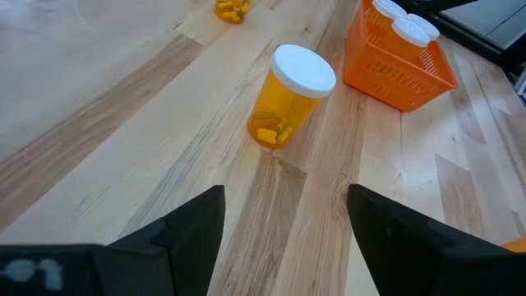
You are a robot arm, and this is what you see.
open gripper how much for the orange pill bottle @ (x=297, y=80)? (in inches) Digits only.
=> 1.6
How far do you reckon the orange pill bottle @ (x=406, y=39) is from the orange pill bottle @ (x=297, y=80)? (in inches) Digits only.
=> 7.8
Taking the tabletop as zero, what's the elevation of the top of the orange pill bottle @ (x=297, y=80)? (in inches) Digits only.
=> 2.6
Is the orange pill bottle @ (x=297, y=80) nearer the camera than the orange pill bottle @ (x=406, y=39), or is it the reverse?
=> orange pill bottle @ (x=297, y=80)
